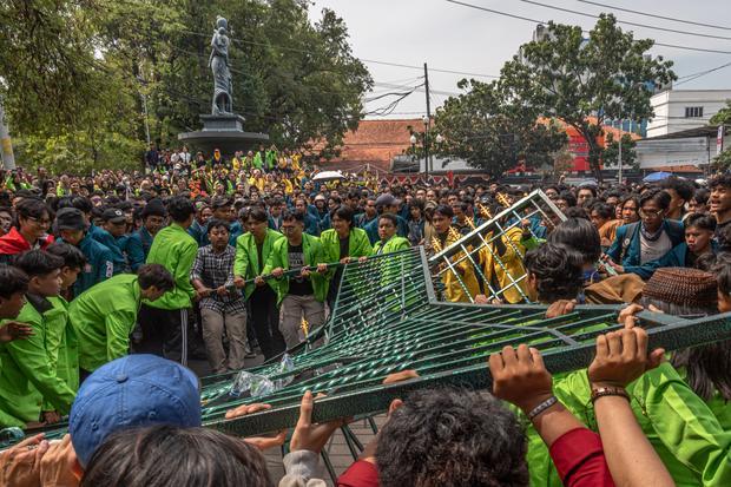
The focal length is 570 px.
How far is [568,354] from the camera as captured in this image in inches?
51.9

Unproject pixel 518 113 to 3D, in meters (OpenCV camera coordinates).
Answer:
(9.52, -8.09, 35.75)

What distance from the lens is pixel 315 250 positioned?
5.82 metres

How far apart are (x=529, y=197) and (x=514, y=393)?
264cm

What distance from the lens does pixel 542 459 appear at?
165 cm

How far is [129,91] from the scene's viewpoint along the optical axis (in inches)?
399

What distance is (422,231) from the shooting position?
9.25 m

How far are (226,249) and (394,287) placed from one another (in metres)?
2.69

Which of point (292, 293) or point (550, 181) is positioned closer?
point (292, 293)

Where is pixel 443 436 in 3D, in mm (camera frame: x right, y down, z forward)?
(154, 379, 1123)

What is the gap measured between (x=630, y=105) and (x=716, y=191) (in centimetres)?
3255

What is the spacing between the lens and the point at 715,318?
4.10 ft

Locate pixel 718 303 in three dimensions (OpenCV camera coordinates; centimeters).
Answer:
(126, 21, 204)

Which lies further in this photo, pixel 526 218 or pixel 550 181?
pixel 550 181

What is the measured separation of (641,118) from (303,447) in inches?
1488

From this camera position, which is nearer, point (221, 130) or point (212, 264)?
point (212, 264)

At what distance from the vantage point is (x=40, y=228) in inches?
186

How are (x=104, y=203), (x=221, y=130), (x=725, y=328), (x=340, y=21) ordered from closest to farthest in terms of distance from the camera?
(x=725, y=328), (x=104, y=203), (x=221, y=130), (x=340, y=21)

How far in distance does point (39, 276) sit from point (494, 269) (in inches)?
152

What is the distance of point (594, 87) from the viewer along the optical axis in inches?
1330

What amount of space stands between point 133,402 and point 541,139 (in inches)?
1499

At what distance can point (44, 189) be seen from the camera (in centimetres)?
1135

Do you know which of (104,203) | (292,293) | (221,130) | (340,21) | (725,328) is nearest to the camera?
(725,328)
